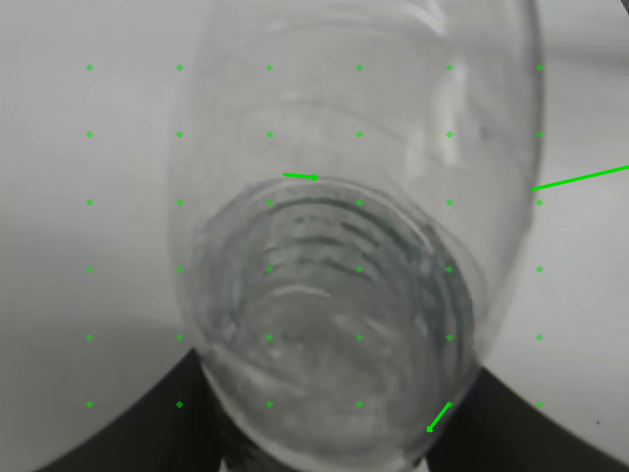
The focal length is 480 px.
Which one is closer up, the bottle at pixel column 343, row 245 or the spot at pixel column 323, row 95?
bottle at pixel column 343, row 245
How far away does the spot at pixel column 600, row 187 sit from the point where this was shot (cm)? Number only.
24.3
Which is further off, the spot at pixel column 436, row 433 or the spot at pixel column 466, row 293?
spot at pixel column 466, row 293
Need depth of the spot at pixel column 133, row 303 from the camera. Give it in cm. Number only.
17.8
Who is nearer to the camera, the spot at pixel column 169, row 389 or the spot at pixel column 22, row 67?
spot at pixel column 169, row 389
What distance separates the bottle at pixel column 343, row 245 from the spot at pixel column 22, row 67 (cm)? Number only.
22.0
